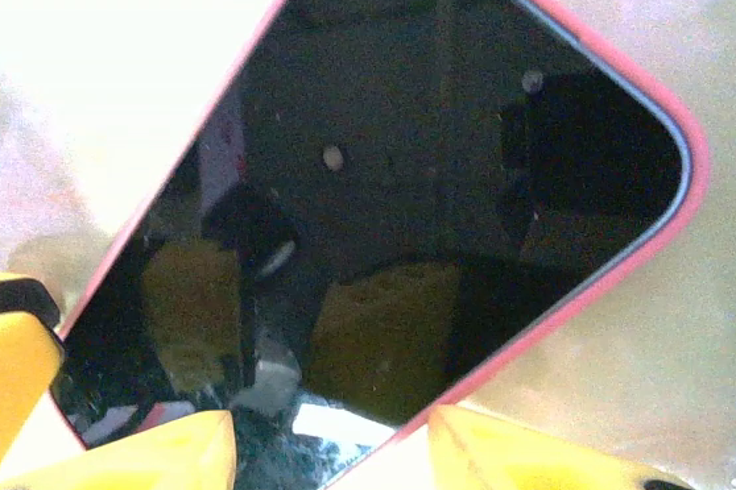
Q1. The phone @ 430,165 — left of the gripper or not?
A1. nope

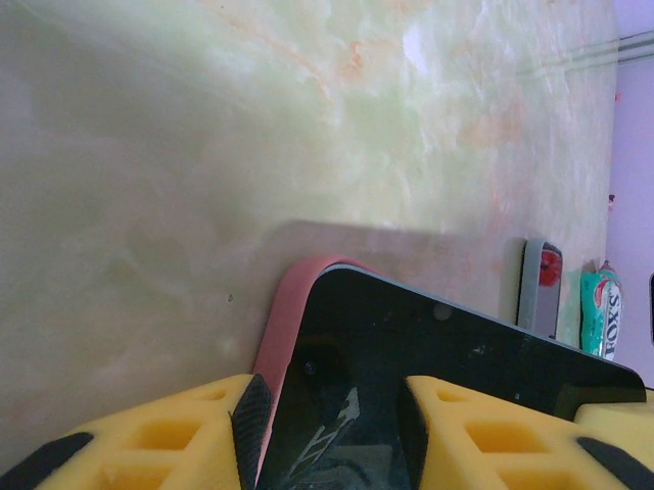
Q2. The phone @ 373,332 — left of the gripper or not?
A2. nope

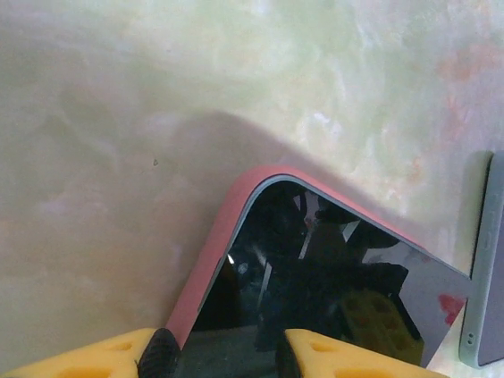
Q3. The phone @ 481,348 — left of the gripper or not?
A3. nope

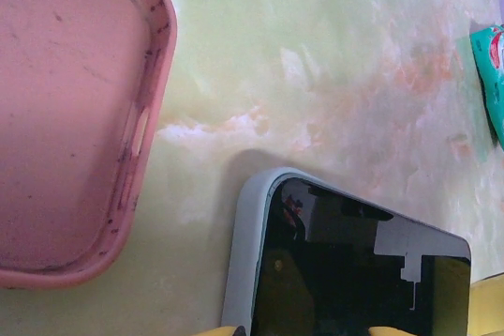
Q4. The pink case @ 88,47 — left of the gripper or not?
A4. yep

